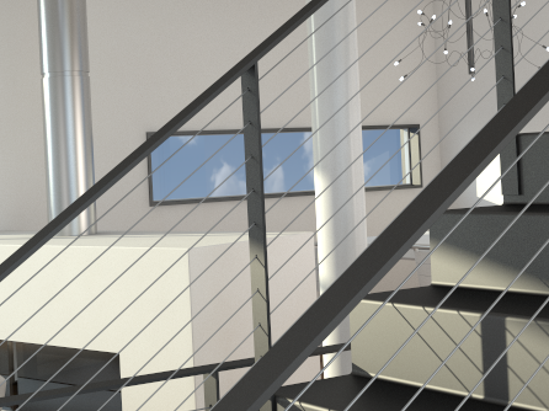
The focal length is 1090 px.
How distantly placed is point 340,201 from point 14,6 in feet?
9.32

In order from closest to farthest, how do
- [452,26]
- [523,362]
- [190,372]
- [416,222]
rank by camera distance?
[416,222]
[523,362]
[190,372]
[452,26]

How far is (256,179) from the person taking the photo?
2181 millimetres

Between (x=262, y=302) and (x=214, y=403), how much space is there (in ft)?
0.80

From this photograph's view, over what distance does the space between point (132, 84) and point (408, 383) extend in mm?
3895

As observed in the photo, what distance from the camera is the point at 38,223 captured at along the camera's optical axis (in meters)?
5.53

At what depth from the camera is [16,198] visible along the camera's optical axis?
5.46 m

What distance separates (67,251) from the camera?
4105mm

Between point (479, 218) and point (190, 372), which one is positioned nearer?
point (190, 372)

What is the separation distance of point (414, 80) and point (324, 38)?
395 cm

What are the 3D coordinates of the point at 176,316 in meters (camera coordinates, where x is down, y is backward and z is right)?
(0.39, -3.79, -0.34)

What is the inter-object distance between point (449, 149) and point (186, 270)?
3751 mm

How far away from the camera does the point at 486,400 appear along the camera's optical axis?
208cm

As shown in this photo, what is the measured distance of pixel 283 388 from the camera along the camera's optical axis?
2249 mm

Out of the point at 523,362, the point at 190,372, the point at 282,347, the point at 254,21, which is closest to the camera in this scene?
the point at 282,347

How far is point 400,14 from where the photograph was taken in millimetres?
7039

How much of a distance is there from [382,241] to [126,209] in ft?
15.4

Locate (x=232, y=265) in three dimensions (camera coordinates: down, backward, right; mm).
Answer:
(213, -3923, -154)

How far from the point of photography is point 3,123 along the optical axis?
541 cm

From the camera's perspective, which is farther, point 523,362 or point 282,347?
point 523,362

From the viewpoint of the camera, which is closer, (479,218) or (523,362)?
(523,362)

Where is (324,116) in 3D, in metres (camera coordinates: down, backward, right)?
(-0.26, -3.26, 0.14)

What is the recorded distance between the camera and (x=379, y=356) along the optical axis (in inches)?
90.9
